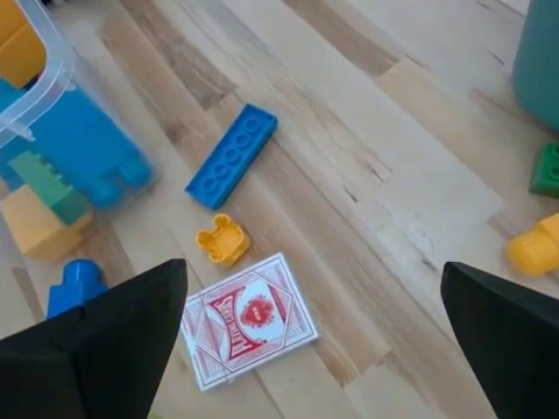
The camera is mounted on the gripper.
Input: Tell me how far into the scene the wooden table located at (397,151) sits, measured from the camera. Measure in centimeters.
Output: 30.5 centimeters
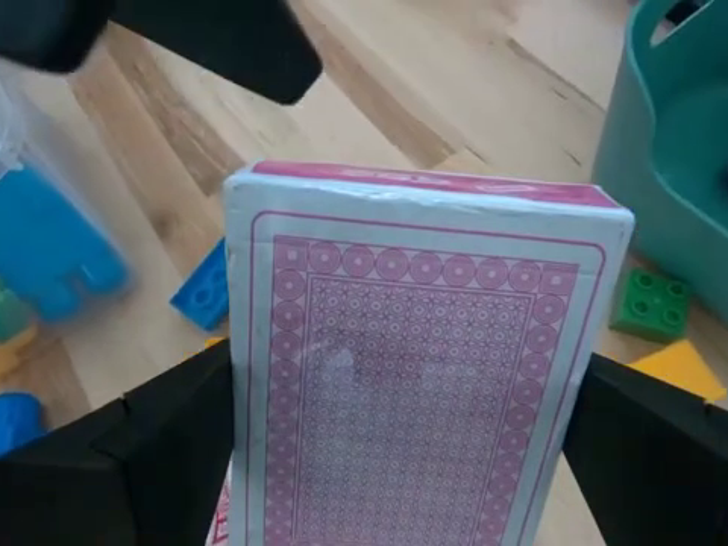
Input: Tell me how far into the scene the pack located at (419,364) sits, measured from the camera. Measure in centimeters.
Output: 8.8 centimeters
